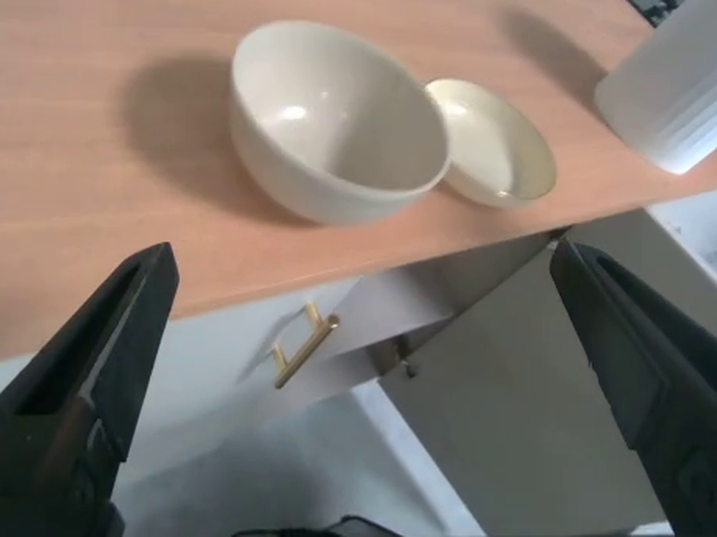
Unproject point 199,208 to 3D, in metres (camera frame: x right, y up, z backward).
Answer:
(-0.095, 0.036, -0.300)

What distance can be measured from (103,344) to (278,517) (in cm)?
98.2

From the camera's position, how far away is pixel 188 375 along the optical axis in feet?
1.363

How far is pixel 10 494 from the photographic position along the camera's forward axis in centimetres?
6.0

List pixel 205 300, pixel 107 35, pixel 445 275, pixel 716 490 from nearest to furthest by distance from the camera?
pixel 716 490
pixel 205 300
pixel 107 35
pixel 445 275

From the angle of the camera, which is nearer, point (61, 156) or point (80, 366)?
point (80, 366)

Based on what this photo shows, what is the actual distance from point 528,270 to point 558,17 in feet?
1.415

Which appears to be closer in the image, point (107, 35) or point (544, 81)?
point (107, 35)

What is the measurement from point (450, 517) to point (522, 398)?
48.8 cm

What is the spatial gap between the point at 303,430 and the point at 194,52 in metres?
0.826

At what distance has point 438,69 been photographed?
0.540 metres

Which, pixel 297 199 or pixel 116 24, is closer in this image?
pixel 297 199

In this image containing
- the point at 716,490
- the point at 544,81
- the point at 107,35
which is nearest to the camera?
the point at 716,490

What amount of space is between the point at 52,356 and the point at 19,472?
24mm

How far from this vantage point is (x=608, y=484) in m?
0.752

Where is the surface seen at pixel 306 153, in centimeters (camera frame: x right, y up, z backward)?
(-3.7, 8.3, -37.0)

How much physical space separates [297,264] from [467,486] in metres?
0.834

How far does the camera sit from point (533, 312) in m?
0.753

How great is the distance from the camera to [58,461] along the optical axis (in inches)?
2.62

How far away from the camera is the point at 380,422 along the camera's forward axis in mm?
1146

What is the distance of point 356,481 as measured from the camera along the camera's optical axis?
3.476ft

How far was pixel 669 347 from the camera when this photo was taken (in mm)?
89

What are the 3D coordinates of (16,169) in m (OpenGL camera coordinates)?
(-0.183, 0.053, -0.262)
